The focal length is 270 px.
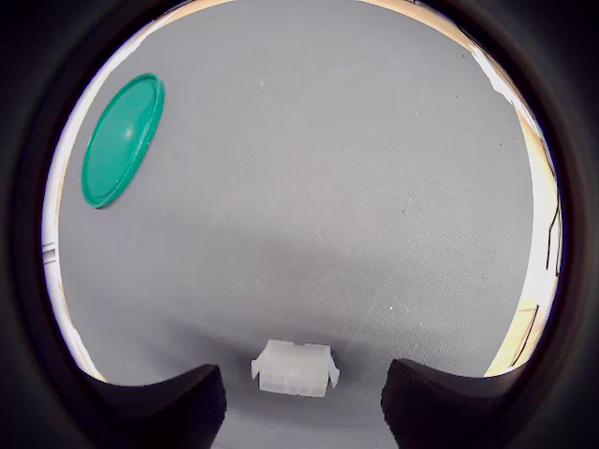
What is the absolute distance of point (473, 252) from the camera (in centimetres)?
8.9

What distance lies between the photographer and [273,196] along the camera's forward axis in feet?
0.308

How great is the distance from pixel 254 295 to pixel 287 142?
58 millimetres

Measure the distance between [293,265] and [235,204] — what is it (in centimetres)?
3.0

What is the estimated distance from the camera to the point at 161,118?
0.316 feet

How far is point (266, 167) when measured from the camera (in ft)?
0.308

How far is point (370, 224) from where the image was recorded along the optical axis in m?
0.092

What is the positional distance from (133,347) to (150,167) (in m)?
0.105

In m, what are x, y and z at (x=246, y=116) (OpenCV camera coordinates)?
(-0.022, -0.046, 0.094)

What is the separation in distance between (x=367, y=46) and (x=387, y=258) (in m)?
0.101

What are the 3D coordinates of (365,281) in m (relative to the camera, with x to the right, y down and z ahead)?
(0.023, 0.018, 0.093)

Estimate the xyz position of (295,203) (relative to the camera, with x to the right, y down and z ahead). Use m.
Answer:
(-0.002, -0.010, 0.093)

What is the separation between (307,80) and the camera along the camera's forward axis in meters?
0.092

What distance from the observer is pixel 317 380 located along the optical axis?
2.86 inches

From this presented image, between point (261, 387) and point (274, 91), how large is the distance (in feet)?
0.365

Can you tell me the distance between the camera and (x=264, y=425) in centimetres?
9.9

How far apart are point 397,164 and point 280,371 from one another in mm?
85

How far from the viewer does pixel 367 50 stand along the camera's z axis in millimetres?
89
